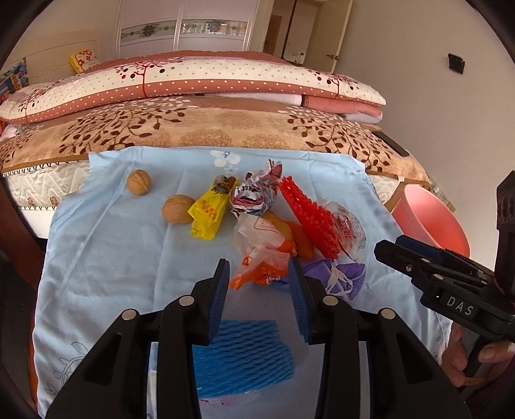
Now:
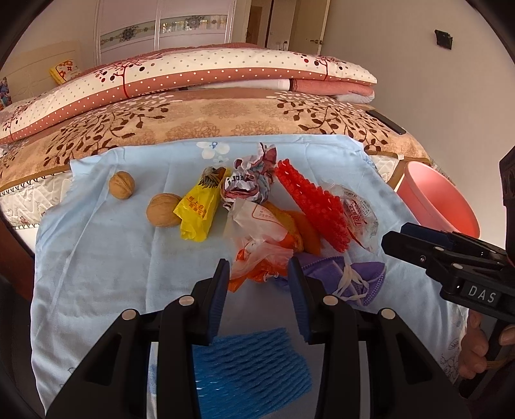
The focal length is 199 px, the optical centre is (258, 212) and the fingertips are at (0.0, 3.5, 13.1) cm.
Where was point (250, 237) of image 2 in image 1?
[253, 245]
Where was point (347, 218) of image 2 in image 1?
[338, 231]
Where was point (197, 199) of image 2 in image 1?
[209, 203]
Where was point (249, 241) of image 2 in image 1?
[252, 249]
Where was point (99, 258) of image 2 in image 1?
[113, 245]
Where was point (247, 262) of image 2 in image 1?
[250, 265]
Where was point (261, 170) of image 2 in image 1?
[267, 182]
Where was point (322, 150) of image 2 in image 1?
[325, 167]
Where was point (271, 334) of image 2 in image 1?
[262, 323]
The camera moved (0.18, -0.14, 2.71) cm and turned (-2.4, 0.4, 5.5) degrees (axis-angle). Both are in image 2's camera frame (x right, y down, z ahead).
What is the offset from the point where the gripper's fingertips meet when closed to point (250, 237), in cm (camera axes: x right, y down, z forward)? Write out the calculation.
In image 1: (253, 245)
Lens distortion: small
Without the rotation = (253, 245) rotated by (2.4, -0.4, -5.5) degrees = (254, 237)
Parallax in x = 254 - 250 = 4 px, too small to triangulate
Depth by eye ≈ 13.9 cm
Right of the camera = (x - centre x) × depth / focal length = (250 - 258) × 13.9 / 199 = -0.6 cm
Down from the camera = (y - centre y) × depth / focal length = (237 - 212) × 13.9 / 199 = 1.7 cm
Offset = (right, down, depth) - fingertips = (-0.6, 1.7, 13.9) - (0.0, 3.5, 13.1) = (-0.6, -1.8, 0.8) cm
Would closing now pinch that exact spot? maybe
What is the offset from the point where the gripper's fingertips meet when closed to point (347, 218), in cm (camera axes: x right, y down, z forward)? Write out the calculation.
In image 1: (338, 231)
Lens distortion: small
Without the rotation = (338, 231) rotated by (2.4, -0.4, -5.5) degrees = (337, 215)
Parallax in x = 337 - 347 = -10 px
Pixels from centre = 337 - 258 = 79 px
Depth = (focal length × move right - pixels from centre × move ahead) / parallax = (199 × 0.18 - 79 × 2.71) / (-10) = (35.82 - 214.09) / (-10) = -178.27 / (-10) = 17.8 cm
Right of the camera ≈ 8.6 cm
Down from the camera ≈ 0.6 cm
Offset = (right, down, depth) - fingertips = (8.6, 0.6, 17.8) - (0.0, 3.5, 13.1) = (8.6, -2.9, 4.7) cm
Would closing now pinch that exact spot? no
